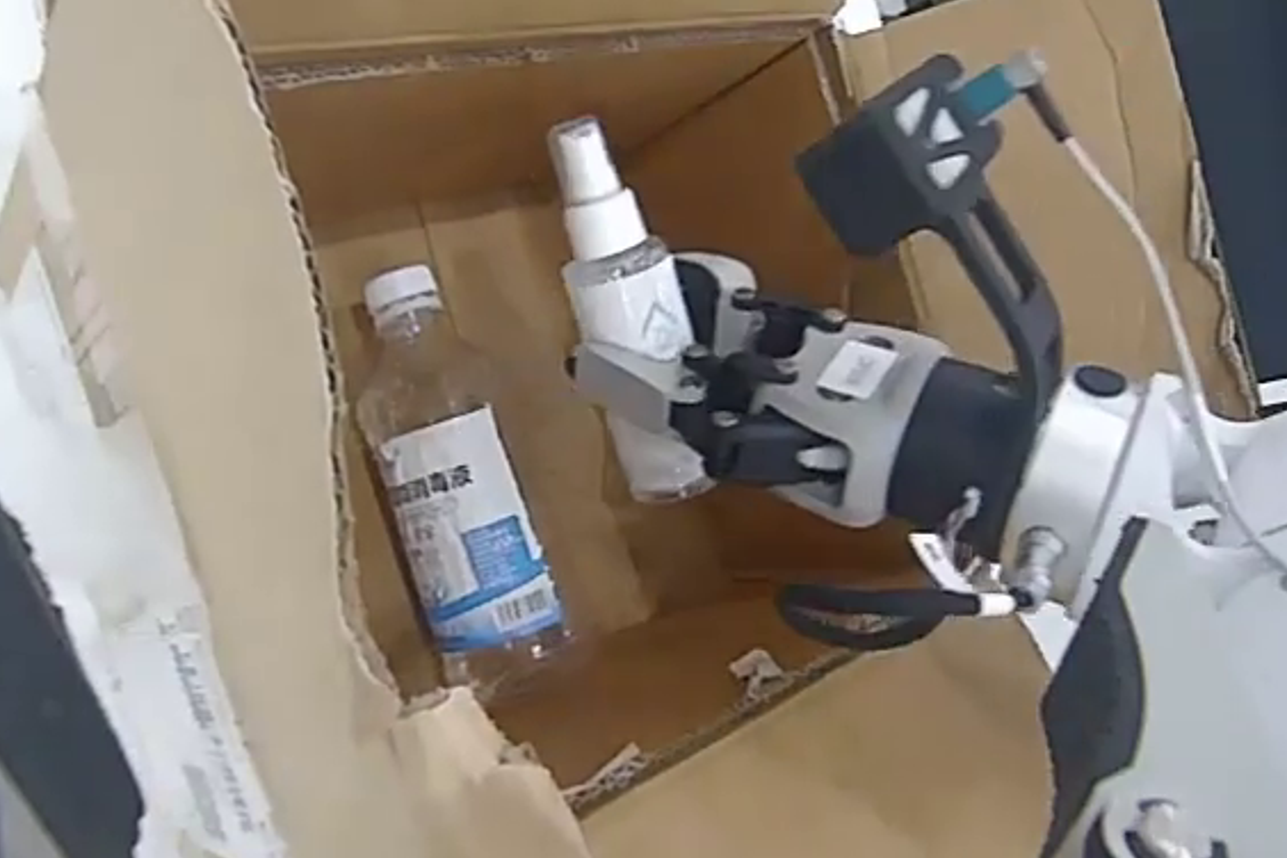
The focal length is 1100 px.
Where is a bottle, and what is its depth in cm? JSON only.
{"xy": [480, 569], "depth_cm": 44.1}
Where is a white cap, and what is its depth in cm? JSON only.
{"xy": [409, 286], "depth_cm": 45.1}
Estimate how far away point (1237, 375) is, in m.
0.443
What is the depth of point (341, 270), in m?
0.476
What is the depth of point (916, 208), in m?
0.280
